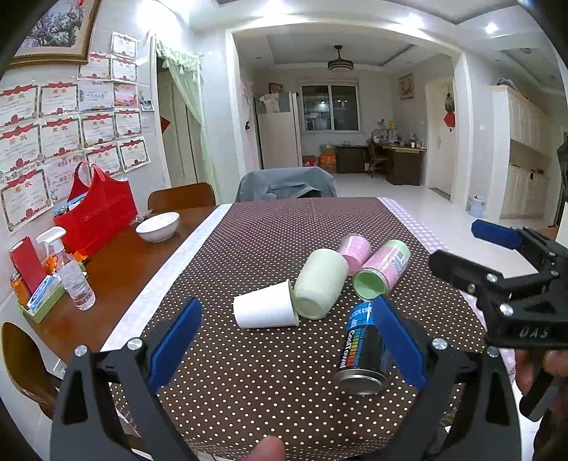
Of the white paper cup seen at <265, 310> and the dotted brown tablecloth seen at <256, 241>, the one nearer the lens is the white paper cup.
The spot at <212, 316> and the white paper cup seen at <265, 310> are 12 centimetres apart.
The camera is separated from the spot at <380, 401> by 19 centimetres.
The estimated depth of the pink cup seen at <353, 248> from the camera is 41 centimetres.
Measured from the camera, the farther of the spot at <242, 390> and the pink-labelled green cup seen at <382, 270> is the pink-labelled green cup seen at <382, 270>.
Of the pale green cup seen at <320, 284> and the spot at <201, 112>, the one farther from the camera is the spot at <201, 112>.
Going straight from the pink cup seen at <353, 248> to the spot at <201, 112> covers 238 centimetres.
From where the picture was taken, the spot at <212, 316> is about 35 centimetres away.
